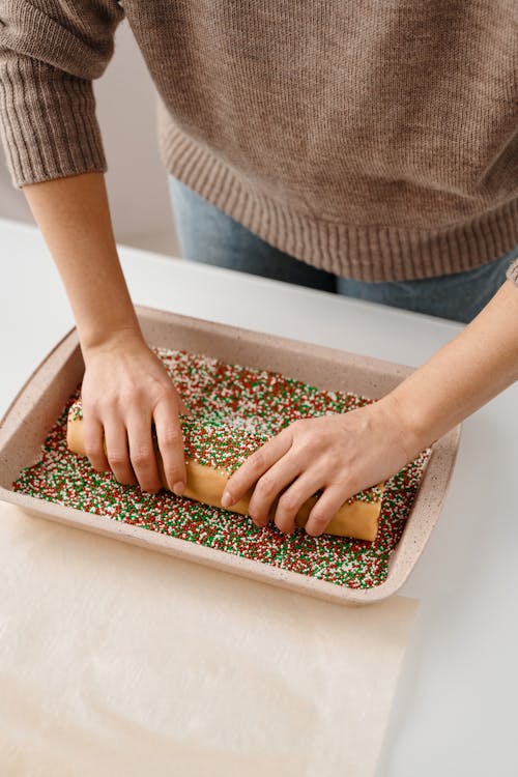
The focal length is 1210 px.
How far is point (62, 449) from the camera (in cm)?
112.5
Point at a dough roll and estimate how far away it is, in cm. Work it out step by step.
Location: (225, 460)
Edge pixels: (69, 413), (377, 519)
Apparent size = sqrt((377 - 69)^2 + (519 - 413)^2) = 326 px
Physical size ≈ 29.0 cm
Distance = focal length * physical size / apparent size = 1210 * 29.0 / 326 = 107.6 cm
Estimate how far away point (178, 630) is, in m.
1.017
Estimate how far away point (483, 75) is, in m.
1.029
